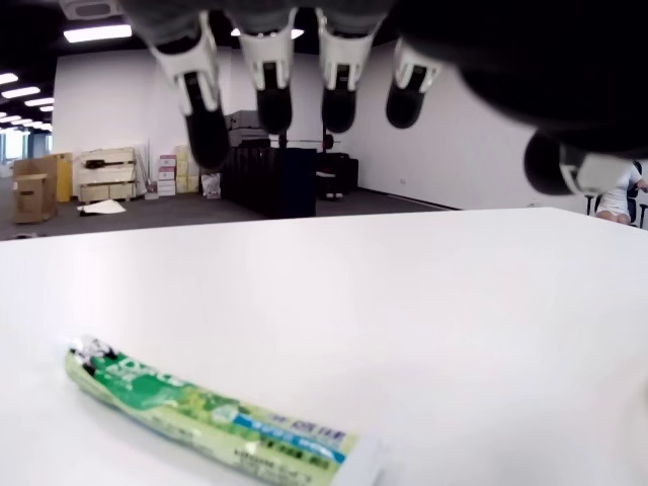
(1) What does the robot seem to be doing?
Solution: Reaching to pick something up
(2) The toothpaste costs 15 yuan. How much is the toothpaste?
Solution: The toothpaste costs 15 yuan.
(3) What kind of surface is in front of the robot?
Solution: It is a plain white tabletop.
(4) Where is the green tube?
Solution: On the white table
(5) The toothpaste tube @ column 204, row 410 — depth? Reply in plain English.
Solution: The camera sees the toothpaste tube @ column 204, row 410 at a depth of 0.147 m.
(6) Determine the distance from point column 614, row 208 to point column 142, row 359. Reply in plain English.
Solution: The segment joining point column 614, row 208 and point column 142, row 359 has a length of 3.105 m.
